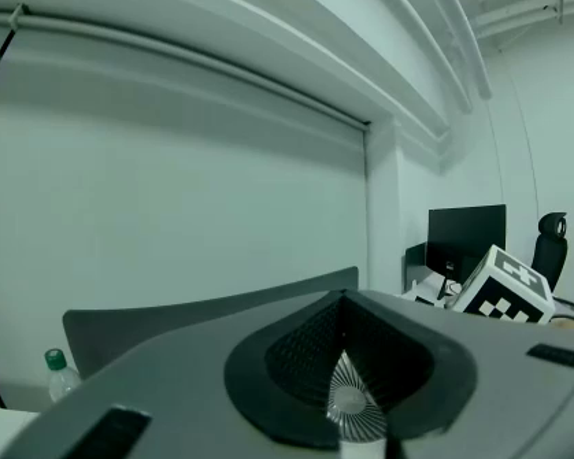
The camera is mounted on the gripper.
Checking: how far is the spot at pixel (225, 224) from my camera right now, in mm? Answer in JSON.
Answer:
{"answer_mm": 734}
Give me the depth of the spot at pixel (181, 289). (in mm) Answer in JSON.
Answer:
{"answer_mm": 664}
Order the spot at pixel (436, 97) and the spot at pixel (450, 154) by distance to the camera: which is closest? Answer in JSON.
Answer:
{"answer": "spot at pixel (436, 97)"}
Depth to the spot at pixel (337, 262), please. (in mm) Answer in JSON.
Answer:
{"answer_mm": 1030}
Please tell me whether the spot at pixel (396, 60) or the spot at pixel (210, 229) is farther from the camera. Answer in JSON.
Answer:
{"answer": "spot at pixel (396, 60)"}
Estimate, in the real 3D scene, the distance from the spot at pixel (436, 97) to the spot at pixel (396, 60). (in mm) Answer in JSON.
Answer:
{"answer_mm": 743}
